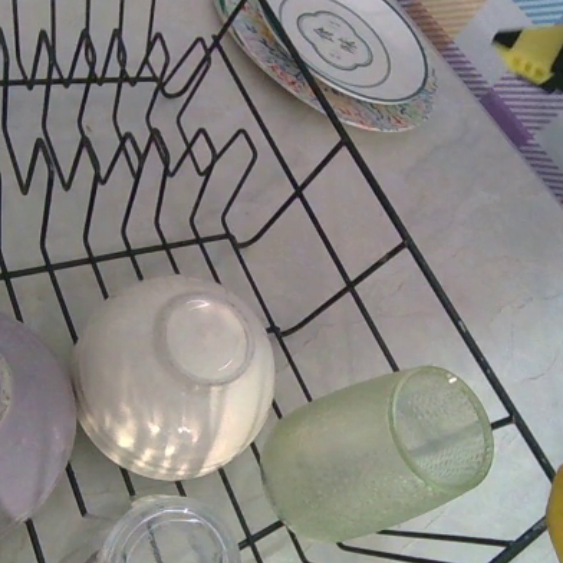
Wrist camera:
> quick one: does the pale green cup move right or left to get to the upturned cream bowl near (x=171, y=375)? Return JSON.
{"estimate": "left"}
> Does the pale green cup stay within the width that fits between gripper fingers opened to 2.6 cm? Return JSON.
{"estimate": false}
